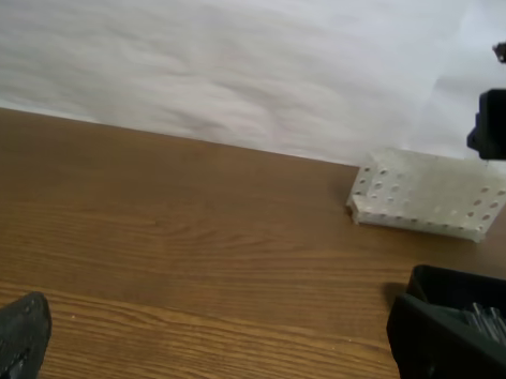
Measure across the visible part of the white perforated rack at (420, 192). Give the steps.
True size ≈ 10.3 cm
Edge pixels: (425, 231), (436, 156)
Size in the image = √((436 − 425)² + (231 − 156)²) = 76 px
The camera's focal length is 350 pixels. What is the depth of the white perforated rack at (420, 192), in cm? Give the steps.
Depth = focal length × true size / size in the image = 350 × 10.3 / 76 = 47.4 cm
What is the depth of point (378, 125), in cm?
59.4
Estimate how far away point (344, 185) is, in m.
0.563
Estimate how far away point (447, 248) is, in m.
0.448
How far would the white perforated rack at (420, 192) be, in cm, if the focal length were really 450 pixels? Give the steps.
Depth = focal length × true size / size in the image = 450 × 10.3 / 76 = 61.0 cm
